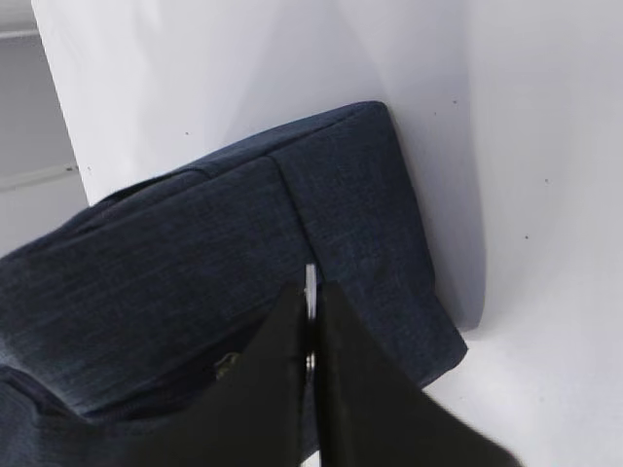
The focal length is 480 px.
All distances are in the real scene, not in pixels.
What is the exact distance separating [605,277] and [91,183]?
0.652m

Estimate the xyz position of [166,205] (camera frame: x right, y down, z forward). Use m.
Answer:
(-0.050, -0.003, 0.162)

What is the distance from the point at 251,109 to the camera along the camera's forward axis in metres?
0.315

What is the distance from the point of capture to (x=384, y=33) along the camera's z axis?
0.216 metres

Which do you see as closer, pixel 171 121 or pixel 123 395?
pixel 123 395

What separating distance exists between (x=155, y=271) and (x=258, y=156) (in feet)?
0.189

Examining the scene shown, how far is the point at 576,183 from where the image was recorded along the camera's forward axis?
0.174 metres

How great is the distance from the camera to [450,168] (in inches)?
8.37

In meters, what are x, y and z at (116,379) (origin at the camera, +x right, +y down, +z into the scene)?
(-0.060, 0.050, 0.147)

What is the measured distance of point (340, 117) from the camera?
0.672 ft

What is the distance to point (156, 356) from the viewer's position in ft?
0.502

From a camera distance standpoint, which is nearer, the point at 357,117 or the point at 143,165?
the point at 357,117

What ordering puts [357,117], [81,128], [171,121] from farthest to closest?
1. [81,128]
2. [171,121]
3. [357,117]

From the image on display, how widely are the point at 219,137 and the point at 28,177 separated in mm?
884

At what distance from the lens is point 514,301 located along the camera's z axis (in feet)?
0.691

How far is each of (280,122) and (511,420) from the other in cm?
20.5

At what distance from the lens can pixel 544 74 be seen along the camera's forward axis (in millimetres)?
170
